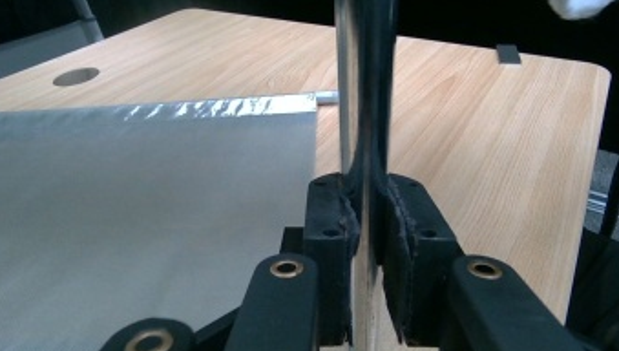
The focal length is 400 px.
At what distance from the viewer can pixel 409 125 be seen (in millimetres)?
323

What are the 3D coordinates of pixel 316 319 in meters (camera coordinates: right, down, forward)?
(0.001, 0.023, 0.063)

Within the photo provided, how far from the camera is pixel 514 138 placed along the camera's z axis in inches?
11.68

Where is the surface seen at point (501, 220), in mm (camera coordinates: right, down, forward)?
(115, 27, 231)

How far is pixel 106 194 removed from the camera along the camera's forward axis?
0.283 meters

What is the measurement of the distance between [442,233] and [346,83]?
3.5 cm

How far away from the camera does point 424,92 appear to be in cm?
36.4

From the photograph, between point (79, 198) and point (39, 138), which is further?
point (39, 138)

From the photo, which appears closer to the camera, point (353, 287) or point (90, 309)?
point (353, 287)

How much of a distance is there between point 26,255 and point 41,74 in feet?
1.062

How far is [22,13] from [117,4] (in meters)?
0.501

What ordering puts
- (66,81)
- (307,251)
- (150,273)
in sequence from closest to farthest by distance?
1. (307,251)
2. (150,273)
3. (66,81)

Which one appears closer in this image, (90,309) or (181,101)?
(90,309)

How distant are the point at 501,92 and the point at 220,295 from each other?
0.300m

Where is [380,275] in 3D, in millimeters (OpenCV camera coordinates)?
(19, 26, 103)

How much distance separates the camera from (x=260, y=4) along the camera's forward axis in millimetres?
1315

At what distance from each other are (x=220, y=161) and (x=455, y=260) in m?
0.251

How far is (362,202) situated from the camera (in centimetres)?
8.9

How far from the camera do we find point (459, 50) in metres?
0.438

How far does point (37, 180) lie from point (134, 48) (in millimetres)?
272

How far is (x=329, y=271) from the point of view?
0.079 m

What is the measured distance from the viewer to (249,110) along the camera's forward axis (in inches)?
14.23

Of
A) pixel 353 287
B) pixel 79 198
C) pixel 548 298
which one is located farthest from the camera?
pixel 79 198
